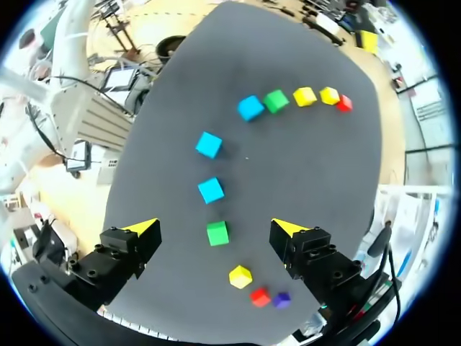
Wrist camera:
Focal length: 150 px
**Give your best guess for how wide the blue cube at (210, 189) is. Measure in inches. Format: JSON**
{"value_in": 1.2}

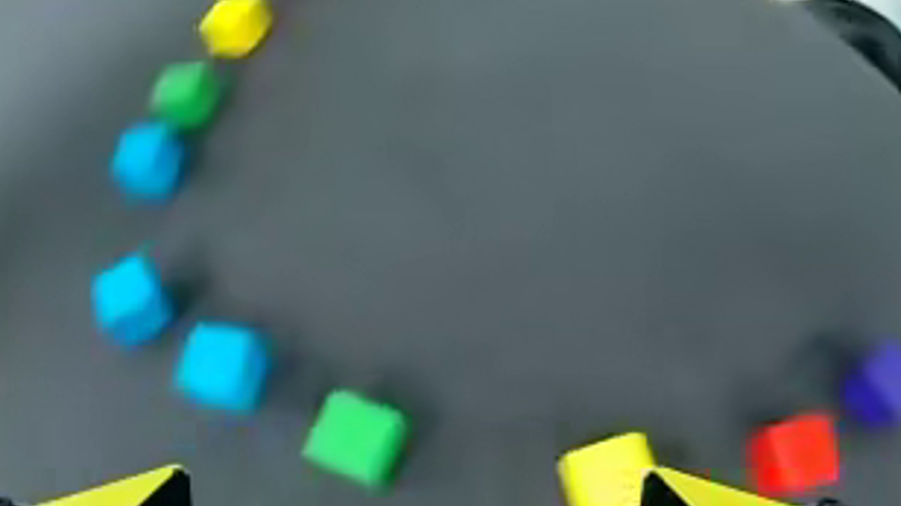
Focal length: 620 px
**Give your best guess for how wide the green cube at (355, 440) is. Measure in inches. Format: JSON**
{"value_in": 1.4}

